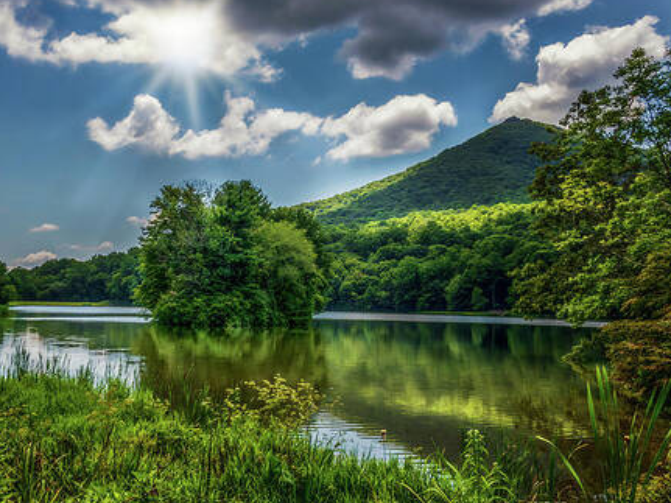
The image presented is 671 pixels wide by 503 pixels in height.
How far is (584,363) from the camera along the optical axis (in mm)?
20192

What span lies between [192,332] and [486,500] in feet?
103

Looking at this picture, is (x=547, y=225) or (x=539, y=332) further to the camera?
(x=539, y=332)

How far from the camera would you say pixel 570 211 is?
71.8 feet

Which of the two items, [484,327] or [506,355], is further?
[484,327]

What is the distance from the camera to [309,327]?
148ft

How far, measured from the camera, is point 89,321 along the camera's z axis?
47.3 metres

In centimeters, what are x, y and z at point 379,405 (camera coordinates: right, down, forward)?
(106, 390, 1202)

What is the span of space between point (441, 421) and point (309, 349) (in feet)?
47.5

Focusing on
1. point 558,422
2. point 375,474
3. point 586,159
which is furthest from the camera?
point 586,159

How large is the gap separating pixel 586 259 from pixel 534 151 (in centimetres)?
903

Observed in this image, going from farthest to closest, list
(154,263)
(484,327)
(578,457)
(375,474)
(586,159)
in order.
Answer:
(484,327)
(154,263)
(586,159)
(578,457)
(375,474)

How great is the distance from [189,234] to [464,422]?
31929mm

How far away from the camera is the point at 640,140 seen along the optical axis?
1832 cm

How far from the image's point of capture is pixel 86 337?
2778 centimetres

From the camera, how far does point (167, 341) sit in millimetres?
25313

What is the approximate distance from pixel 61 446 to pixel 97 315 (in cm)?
6764

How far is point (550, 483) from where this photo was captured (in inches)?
143

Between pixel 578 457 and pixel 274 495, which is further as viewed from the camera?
pixel 578 457

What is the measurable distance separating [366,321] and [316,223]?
1477 cm

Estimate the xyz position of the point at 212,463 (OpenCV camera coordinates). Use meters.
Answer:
(-1.26, 2.16, 4.67)

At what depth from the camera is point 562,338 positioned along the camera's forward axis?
119 ft

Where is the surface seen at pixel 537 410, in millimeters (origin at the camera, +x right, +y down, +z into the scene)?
(4988, 3979, 12264)
